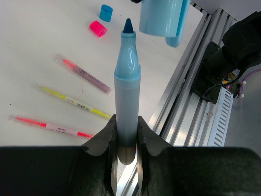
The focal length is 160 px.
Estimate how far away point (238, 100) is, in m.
0.416
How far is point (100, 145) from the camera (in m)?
0.079
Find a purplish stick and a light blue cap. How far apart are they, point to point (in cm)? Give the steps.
Purplish stick: at (83, 73), depth ≈ 29.8 cm
Light blue cap: at (163, 18), depth ≈ 6.5 cm
Offset across the image ≈ 10.3 cm
Depth offset = 29.8 - 6.5 = 23.3 cm
Distance = √(offset across the image² + depth offset²) = √(10.3² + 23.3²) = 25.5 cm
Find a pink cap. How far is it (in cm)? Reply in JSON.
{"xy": [98, 28], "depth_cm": 34.0}
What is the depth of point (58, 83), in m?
0.280
